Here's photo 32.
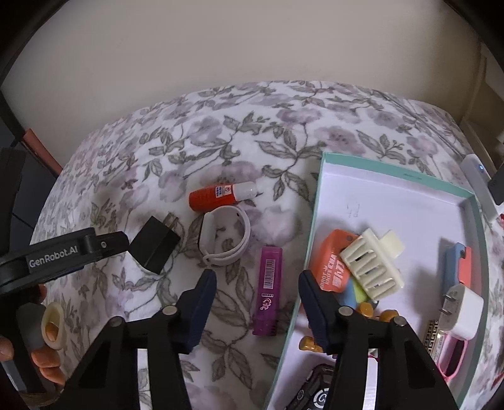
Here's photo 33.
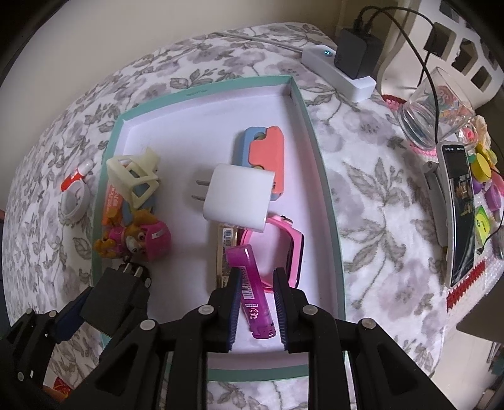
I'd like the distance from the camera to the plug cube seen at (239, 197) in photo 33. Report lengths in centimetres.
It's roughly 12.2cm from the lens.
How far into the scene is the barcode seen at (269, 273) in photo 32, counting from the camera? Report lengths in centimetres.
Roughly 16.3cm from the viewpoint.
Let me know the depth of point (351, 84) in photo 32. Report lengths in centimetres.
Maybe 30.2cm.
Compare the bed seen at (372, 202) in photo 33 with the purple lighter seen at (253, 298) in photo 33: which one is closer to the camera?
The purple lighter is closer to the camera.
